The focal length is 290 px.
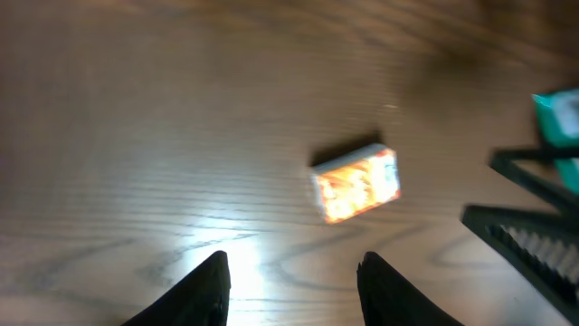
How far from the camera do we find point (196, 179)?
0.25 metres

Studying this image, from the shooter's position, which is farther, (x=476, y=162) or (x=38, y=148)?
(x=476, y=162)

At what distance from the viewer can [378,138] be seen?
29.0cm

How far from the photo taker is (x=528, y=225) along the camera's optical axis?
0.15m

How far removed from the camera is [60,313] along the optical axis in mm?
252

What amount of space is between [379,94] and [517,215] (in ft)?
0.52

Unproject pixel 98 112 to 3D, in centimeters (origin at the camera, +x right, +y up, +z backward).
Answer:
(-14.7, 3.9, -22.2)

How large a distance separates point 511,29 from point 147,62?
0.35 metres

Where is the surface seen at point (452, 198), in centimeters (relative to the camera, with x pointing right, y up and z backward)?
(18.5, -4.0, -33.5)

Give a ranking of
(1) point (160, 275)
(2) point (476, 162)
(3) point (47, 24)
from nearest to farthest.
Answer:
(3) point (47, 24), (1) point (160, 275), (2) point (476, 162)

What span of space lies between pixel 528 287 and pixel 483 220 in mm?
361

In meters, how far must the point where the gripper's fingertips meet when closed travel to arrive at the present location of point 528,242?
0.14

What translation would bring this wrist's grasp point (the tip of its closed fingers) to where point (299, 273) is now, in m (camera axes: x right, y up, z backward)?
(0.010, -0.081, -0.210)

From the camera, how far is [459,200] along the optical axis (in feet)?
1.11

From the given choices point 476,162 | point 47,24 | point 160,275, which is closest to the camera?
point 47,24

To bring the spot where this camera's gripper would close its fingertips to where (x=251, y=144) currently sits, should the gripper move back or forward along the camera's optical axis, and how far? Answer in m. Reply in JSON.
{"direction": "forward", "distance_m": 0.164}

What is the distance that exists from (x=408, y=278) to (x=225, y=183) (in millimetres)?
246

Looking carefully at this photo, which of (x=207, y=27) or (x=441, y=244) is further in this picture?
(x=441, y=244)

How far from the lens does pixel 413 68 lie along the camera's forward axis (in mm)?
281

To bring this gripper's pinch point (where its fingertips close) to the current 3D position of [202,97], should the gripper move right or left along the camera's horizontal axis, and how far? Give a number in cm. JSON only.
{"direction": "left", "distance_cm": 7.1}

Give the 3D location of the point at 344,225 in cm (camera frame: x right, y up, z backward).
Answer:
(5.5, -6.4, -30.5)

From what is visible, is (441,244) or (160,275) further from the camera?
(441,244)

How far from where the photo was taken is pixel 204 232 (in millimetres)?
268

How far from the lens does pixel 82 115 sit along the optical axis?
0.720 feet

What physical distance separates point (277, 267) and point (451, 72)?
26.4 cm

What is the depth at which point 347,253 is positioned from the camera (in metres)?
0.32

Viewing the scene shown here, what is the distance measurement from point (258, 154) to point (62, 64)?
0.518ft
